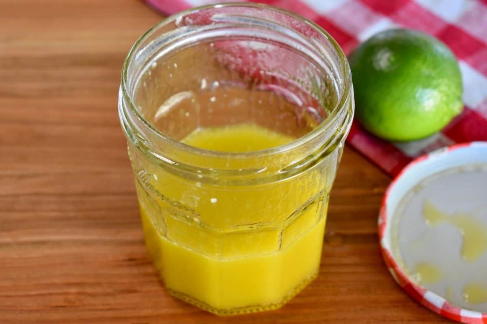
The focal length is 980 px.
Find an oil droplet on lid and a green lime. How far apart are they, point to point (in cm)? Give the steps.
Oil droplet on lid: pixel (427, 273), depth ≈ 38.4 cm
Green lime: pixel (405, 84), depth ≈ 40.6 cm
Gap in the image plane ≈ 7.6 cm
Depth gap = 40.6 - 38.4 = 2.2 cm
Distance = √(gap in the image plane² + depth gap²) = √(7.6² + 2.2²) = 7.9 cm
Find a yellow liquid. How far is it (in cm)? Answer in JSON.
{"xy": [228, 246], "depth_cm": 35.7}
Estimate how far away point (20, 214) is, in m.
0.405
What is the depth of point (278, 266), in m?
0.368
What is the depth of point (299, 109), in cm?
40.6
